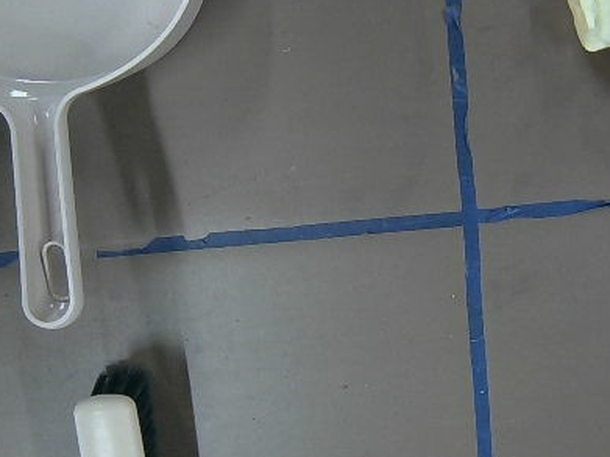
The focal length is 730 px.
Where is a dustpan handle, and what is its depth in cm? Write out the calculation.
Pixel: (39, 131)
Opposite edges: (35, 100), (53, 328)
Apparent size = sqrt((53 - 35)^2 + (328 - 100)^2) = 229 px
Actual size: about 13.3 cm
Distance = focal length * actual size / apparent size = 730 * 13.3 / 229 = 42.4 cm
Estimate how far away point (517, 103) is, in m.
0.471
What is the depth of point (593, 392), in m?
0.502
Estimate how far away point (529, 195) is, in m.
0.480
